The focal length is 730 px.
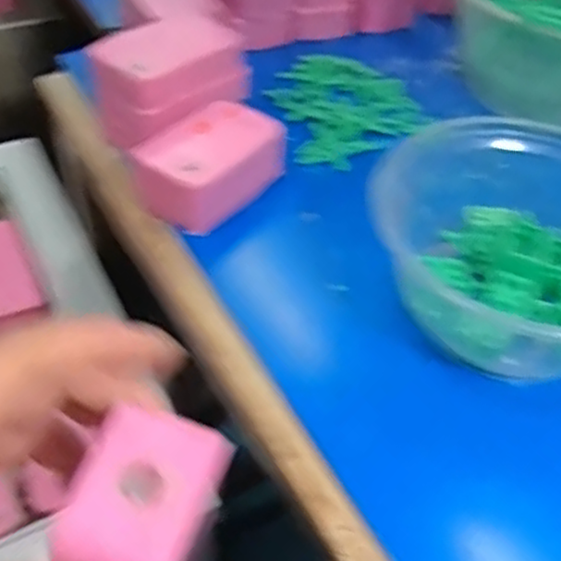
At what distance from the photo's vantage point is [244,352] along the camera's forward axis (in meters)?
0.324

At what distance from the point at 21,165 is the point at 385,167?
0.429 metres

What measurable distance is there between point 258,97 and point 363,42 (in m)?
0.109

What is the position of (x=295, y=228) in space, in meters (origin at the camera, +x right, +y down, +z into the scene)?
(0.008, -0.027, 0.383)

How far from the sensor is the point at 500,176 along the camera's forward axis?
0.355m

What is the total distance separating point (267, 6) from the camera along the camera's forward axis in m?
0.478

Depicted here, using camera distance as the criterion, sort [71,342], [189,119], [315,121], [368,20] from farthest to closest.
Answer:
[368,20] > [315,121] > [189,119] > [71,342]

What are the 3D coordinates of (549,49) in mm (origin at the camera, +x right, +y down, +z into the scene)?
(163, -140, 429)

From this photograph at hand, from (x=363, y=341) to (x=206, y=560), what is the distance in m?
0.760

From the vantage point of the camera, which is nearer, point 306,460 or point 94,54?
point 306,460

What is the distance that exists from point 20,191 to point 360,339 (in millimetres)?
424

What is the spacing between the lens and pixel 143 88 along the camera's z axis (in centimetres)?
37.6

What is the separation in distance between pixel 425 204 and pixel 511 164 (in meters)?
0.046

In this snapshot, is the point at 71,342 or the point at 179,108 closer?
the point at 71,342

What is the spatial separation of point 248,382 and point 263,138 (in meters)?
0.135

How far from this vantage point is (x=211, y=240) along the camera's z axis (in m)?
0.380

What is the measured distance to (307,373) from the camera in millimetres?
350

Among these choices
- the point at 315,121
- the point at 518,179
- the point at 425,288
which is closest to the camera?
the point at 425,288

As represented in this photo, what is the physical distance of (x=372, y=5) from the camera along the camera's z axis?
510mm

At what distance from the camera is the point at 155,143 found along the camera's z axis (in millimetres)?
376

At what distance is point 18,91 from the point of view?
2.603 ft

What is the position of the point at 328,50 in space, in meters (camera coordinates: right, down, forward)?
(0.033, -0.159, 0.498)

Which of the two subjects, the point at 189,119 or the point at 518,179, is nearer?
the point at 518,179
